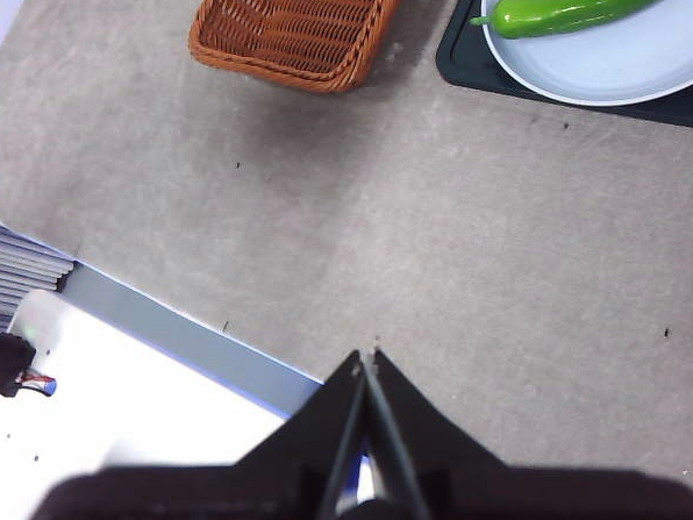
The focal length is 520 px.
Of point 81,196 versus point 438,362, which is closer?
point 438,362

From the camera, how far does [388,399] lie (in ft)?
0.330

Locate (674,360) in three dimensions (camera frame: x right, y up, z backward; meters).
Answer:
(0.210, -0.064, -0.328)

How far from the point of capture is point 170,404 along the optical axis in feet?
1.612

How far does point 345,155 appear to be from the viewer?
0.473 m

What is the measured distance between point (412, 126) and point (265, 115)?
15.7cm

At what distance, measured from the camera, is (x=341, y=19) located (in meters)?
0.506

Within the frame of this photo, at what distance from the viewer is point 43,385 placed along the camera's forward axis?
1.833 ft

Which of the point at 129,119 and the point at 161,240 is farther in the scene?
the point at 129,119

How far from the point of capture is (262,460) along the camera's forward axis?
3.12 inches

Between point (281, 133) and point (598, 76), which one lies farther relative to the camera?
point (281, 133)

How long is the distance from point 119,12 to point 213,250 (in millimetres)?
370

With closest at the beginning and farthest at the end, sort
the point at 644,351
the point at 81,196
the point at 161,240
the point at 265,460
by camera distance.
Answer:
the point at 265,460, the point at 644,351, the point at 161,240, the point at 81,196

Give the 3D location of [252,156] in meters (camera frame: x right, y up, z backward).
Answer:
(-0.091, 0.101, -0.518)

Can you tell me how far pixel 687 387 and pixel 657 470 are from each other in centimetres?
5.5

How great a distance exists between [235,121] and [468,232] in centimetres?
27.3

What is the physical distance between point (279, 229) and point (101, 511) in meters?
0.434

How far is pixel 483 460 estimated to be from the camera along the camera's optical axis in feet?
0.260

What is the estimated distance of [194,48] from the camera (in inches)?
19.92

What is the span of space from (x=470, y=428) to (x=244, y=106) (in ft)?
1.233

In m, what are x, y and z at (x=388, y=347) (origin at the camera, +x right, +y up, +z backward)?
(0.033, -0.069, -0.411)

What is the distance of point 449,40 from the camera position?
1.489 feet

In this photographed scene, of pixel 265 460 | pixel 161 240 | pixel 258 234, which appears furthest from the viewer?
pixel 161 240
